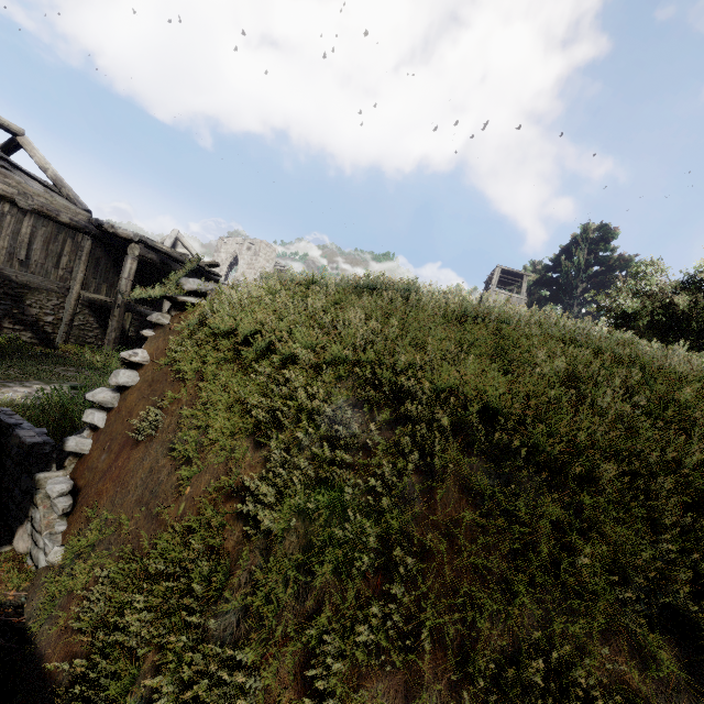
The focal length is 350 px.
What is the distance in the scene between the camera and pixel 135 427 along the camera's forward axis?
131 inches

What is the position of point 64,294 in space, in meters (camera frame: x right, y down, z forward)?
(-10.73, -2.15, 13.13)

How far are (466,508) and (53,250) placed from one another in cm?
1620

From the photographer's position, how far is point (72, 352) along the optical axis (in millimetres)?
12820

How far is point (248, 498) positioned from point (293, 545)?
0.39 metres

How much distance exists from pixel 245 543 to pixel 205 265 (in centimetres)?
1560

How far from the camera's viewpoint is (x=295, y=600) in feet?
6.09

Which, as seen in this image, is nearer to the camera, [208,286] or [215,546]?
[215,546]

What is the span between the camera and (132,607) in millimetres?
1959

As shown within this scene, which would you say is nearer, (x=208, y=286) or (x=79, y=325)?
(x=208, y=286)

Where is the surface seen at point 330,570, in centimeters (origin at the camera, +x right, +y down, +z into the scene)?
(-11, 116, 188)

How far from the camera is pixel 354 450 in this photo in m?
2.34

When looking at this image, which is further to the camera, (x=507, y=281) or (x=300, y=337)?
(x=507, y=281)

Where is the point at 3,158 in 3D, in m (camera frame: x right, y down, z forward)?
(-11.48, -6.37, 11.61)

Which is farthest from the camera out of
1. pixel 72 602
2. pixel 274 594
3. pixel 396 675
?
pixel 72 602

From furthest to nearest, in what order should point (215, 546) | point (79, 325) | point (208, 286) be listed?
point (79, 325) → point (208, 286) → point (215, 546)

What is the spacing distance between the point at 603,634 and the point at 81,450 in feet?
15.2

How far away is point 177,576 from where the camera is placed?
2105 mm

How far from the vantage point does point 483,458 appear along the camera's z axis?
209 cm

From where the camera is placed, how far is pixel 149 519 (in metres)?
2.65

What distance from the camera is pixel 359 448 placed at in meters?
2.35

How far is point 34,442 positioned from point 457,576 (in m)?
4.22

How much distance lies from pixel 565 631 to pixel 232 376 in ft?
9.31
